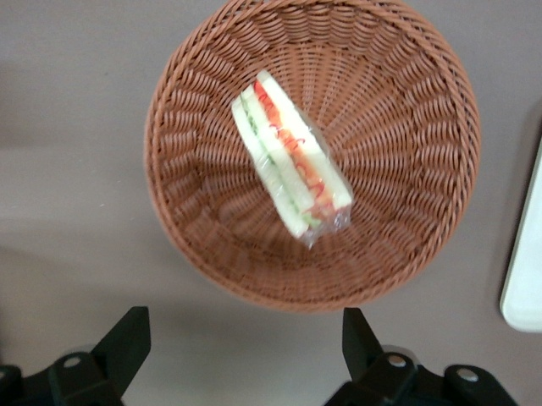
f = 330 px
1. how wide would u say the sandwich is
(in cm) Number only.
5.5
